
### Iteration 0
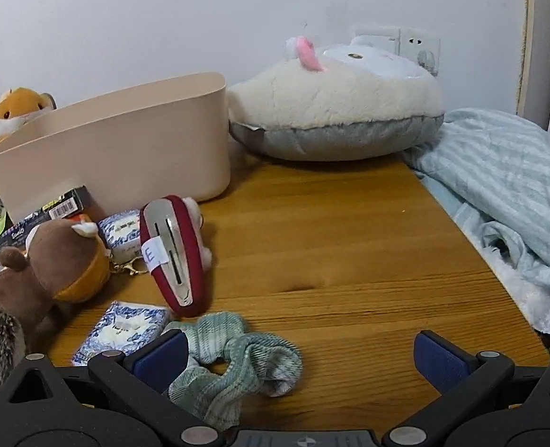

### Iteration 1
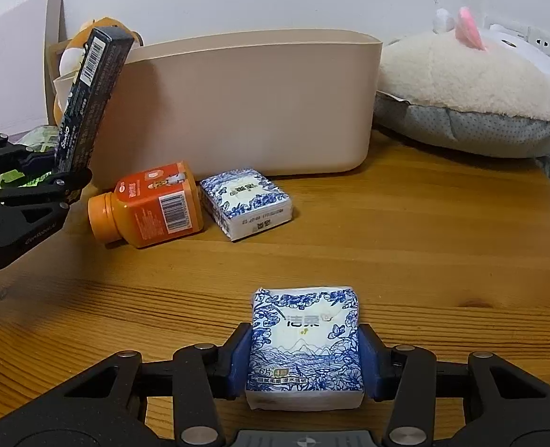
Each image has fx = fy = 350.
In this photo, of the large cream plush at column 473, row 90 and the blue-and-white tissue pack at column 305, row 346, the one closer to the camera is the blue-and-white tissue pack.
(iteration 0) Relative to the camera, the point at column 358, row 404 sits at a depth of 17.1 centimetres.
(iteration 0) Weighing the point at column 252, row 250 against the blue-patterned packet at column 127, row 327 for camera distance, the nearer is the blue-patterned packet at column 127, row 327.
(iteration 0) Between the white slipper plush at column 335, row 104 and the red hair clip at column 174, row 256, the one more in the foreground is the red hair clip.
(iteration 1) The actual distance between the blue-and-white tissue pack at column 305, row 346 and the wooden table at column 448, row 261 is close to 13.5 centimetres.
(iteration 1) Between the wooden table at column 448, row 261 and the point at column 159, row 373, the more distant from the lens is the wooden table at column 448, row 261.
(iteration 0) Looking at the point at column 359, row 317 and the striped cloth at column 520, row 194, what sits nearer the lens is the point at column 359, row 317.
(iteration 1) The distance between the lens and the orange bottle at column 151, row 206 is 22.5 centimetres.
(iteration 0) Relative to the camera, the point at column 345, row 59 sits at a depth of 38.3 centimetres.
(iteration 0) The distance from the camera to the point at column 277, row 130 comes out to 39.3 centimetres.
